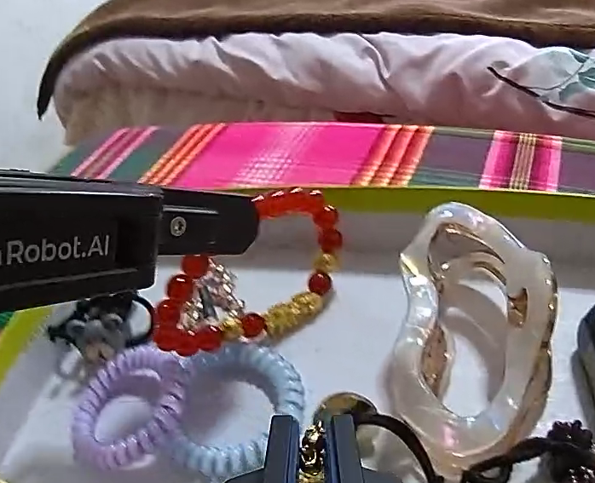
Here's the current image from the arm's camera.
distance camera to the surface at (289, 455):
9.9 cm
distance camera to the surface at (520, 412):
12.4 cm
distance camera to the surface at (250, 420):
17.6 cm
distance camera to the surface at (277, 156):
31.6 cm
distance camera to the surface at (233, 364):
19.1 cm
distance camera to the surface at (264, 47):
62.9 cm
